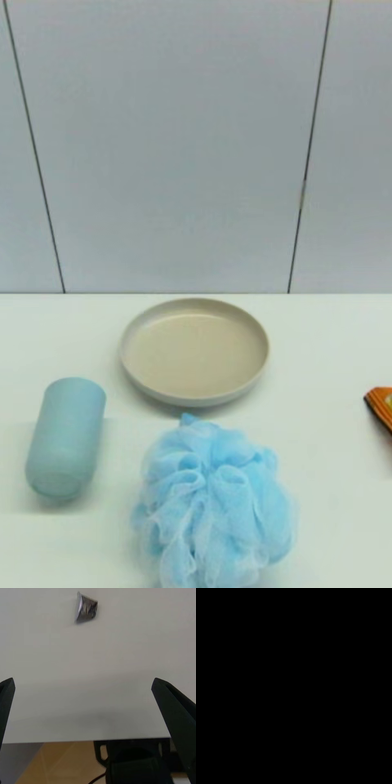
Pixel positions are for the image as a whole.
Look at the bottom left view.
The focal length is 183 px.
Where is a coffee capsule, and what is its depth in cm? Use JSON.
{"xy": [86, 607], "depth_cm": 22.0}
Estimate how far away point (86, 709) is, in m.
0.270
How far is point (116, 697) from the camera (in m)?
0.256
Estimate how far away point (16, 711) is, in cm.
29.9
